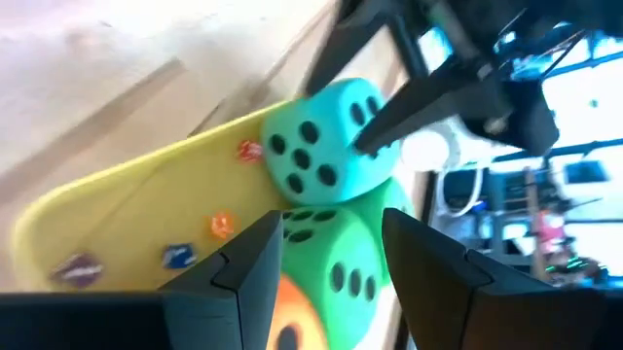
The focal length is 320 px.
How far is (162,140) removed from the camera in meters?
0.201

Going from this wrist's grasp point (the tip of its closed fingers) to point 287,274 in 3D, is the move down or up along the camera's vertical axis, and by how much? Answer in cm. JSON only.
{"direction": "down", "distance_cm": 3.6}

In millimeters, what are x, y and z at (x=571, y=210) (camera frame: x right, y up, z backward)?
(2678, -359, -3217)

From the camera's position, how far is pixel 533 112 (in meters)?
0.165

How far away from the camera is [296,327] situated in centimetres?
15.6

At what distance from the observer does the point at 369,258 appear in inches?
8.73

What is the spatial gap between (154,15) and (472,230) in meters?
3.700

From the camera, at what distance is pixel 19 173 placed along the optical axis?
145 mm

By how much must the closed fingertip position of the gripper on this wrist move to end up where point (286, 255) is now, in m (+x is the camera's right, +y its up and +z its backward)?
(-0.023, -0.027, -0.074)

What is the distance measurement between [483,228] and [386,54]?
3326 millimetres

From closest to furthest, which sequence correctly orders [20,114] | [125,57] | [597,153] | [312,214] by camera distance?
[20,114] → [125,57] → [312,214] → [597,153]

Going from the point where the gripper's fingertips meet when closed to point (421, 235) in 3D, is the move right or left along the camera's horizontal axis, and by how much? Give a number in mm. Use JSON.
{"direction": "right", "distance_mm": 19}

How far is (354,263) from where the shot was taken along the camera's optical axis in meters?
0.205

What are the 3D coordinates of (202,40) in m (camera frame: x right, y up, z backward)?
(-0.079, 0.100, -0.236)

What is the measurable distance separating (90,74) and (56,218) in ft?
0.258

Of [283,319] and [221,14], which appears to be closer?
[283,319]

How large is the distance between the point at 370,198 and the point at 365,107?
2.67 inches

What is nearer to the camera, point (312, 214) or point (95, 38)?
point (95, 38)

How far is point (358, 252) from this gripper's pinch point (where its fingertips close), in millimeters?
108

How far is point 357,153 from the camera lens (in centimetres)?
17.4

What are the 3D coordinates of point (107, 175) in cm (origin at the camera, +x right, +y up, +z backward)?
(-11.0, 0.0, -17.3)

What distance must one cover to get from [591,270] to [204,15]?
405.8 centimetres

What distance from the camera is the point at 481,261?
0.069 metres

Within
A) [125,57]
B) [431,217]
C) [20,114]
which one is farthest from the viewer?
[431,217]

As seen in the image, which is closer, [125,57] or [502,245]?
[125,57]

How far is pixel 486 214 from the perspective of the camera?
10.869 ft

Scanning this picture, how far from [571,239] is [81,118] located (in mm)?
4169
